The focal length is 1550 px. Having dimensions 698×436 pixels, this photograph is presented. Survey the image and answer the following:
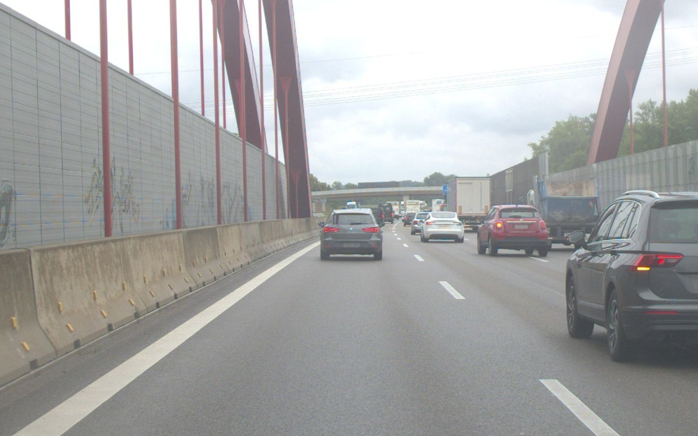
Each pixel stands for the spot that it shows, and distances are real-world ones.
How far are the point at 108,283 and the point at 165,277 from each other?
14.9ft

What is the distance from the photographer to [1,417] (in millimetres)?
10826

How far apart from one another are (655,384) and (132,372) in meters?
4.58

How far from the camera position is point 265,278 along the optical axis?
3111cm

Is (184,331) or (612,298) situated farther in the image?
(184,331)

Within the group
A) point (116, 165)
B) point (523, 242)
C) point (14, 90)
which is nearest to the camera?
point (14, 90)

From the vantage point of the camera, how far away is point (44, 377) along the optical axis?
13.1 meters

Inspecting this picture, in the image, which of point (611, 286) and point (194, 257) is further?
point (194, 257)

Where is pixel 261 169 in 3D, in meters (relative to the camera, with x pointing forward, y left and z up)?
(56.97, 3.22, 1.77)

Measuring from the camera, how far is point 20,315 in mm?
13062

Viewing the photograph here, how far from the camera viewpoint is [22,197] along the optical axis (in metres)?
24.9

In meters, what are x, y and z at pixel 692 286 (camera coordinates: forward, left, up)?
(12.77, -2.84, -0.57)

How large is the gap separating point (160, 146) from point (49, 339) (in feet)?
87.1

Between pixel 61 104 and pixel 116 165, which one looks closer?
pixel 61 104

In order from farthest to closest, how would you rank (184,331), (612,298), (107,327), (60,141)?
1. (60,141)
2. (184,331)
3. (107,327)
4. (612,298)

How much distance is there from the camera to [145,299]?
63.8 ft

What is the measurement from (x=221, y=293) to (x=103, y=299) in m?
9.45

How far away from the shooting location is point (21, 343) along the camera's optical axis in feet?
42.1

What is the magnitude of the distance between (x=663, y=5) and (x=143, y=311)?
212 feet

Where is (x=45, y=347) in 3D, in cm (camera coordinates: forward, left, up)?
(1341, 262, -111)

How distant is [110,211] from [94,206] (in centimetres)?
194

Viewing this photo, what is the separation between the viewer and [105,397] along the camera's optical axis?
1199cm

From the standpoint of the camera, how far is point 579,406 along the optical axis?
1148cm
